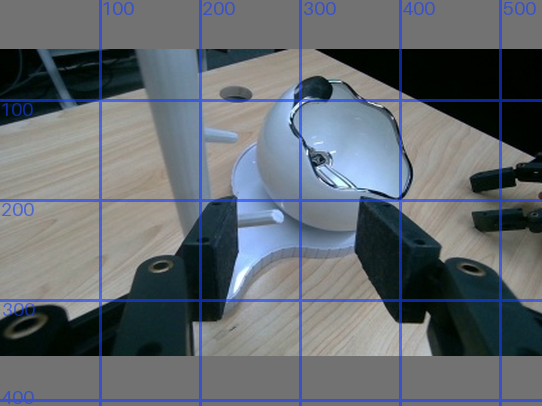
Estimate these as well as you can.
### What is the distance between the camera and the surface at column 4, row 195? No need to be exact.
0.26 metres or so.

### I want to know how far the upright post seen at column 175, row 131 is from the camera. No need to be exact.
Looks like 0.11 metres.

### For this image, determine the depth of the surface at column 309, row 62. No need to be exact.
That's 0.52 metres.

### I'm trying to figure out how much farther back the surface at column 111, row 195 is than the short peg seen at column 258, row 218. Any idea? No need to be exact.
Approximately 0.14 metres.

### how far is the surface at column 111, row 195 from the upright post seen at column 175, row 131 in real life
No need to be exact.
Around 0.20 metres, point to point.

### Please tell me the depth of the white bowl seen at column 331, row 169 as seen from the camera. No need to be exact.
Maybe 0.25 metres.

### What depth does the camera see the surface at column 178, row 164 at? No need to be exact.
0.12 metres or so.

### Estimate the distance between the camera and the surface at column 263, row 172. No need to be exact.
It's 0.22 metres away.

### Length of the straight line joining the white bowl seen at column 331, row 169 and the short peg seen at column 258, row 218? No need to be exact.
Looks like 0.14 metres.

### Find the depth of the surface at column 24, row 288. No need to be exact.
0.21 metres or so.

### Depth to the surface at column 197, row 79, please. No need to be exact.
Looks like 0.11 metres.

